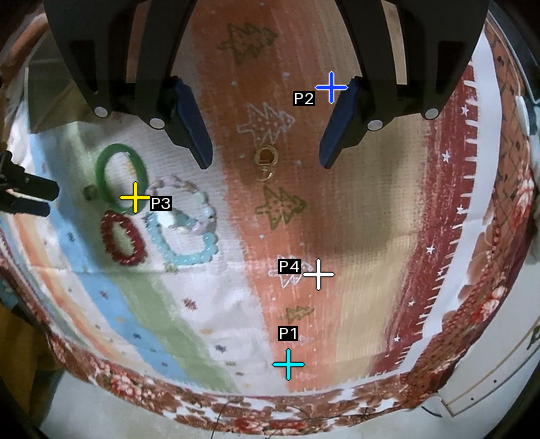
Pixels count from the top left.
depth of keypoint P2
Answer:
The distance between the lens and keypoint P2 is 0.126 m.
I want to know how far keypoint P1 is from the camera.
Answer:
The camera's distance to keypoint P1 comes out to 0.287 m.
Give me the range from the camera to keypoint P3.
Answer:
The camera is separated from keypoint P3 by 0.178 m.
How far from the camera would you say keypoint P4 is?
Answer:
In this image, the depth of keypoint P4 is roughly 0.200 m.
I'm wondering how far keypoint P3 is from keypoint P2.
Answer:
From keypoint P2 to keypoint P3 it is 0.202 m.
